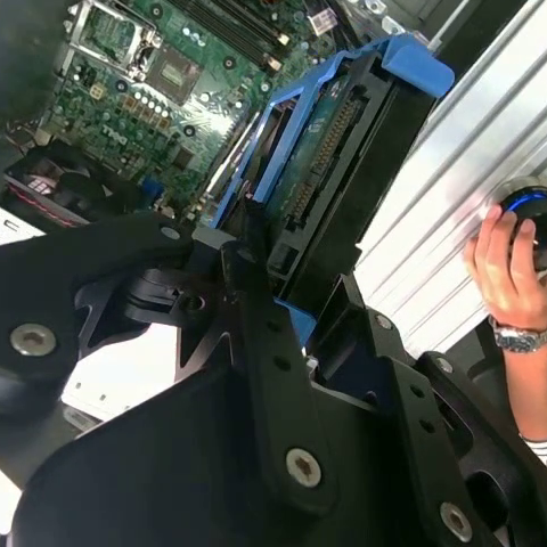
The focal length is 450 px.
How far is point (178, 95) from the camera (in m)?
0.43
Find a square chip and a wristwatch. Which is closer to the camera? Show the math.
Square chip: at (173, 74), depth ~ 41.6 cm
Wristwatch: at (517, 341), depth ~ 52.9 cm
Depths: 41.6 < 52.9
Closer to the camera: square chip
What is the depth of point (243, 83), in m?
0.42
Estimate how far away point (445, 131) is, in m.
0.45
